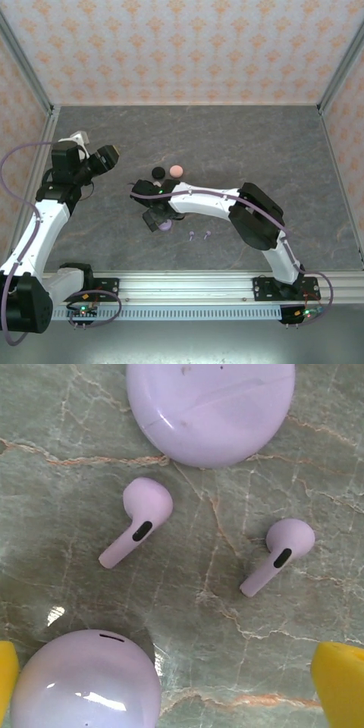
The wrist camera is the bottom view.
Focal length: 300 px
I'd like to know the distance between the point at (265, 675) and the lilac case @ (89, 682). Tell me briefly.
Roughly 7.3 centimetres.
please estimate depth for the point at (265, 675)
Tell me briefly.
Roughly 12.5 centimetres from the viewpoint.
Tell me how far into the scene the lilac case @ (89, 682) sits, measured from the camera. Tell me briefly.
Maybe 9.2 centimetres.
please estimate depth for the point at (344, 463)
Answer in a sentence.
The point at (344, 463) sits about 11.4 centimetres away.
How far into the scene is the point at (11, 690), counting from the camera? Answer in a sentence.
It's about 8.9 centimetres away.
The point at (11, 690) to the point at (344, 463), how far? Tell me briefly.
roughly 13.9 centimetres
When you look at this photo, can you tell me which of the two, the point at (242, 397) or the point at (286, 422), is positioned farther away from the camera that took it? Tell me briefly.
The point at (286, 422), I'd say.
